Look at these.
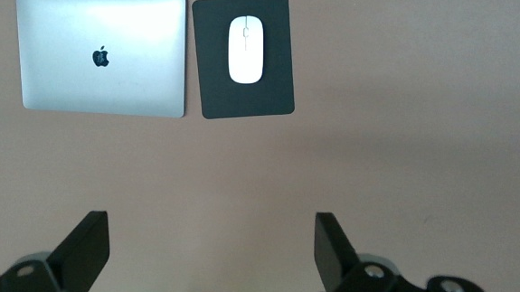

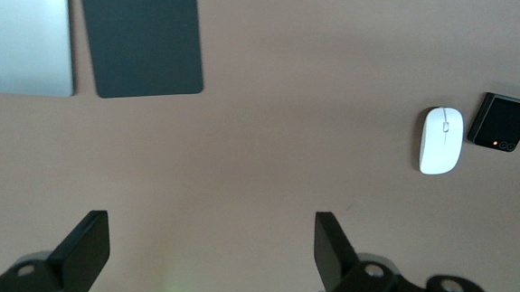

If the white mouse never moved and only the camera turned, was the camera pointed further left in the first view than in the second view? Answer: no
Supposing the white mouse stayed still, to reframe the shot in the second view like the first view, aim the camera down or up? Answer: down
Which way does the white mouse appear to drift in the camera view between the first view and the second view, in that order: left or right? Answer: right
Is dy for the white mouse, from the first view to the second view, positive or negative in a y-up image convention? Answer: negative
